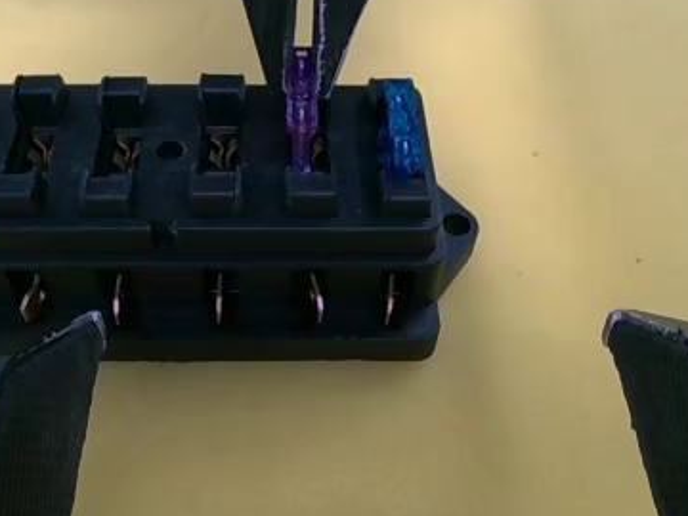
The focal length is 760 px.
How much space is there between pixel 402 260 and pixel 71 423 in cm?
5.8

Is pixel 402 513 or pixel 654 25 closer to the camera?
pixel 402 513

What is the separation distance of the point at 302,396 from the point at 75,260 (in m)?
0.044

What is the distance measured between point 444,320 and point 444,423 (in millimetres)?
21

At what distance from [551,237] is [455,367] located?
0.118 feet

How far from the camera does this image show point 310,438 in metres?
0.125

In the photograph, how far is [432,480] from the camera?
0.121m

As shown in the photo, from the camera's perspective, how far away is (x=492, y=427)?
0.127m

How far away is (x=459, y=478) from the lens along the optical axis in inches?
4.78

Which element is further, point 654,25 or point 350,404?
point 654,25

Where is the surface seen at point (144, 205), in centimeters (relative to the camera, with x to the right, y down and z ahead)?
(-3.2, -0.9, 12.1)

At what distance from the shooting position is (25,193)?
114 millimetres

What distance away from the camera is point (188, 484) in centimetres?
11.8

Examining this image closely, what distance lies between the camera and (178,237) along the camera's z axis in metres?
0.118

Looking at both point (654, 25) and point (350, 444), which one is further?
point (654, 25)

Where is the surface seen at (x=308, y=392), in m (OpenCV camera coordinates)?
(-0.006, 0.023, 0.130)

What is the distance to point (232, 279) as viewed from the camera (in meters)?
0.125

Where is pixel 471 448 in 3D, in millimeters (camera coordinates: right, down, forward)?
(21, 31, 125)

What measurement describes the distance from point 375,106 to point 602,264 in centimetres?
5.4

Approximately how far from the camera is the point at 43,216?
0.385ft
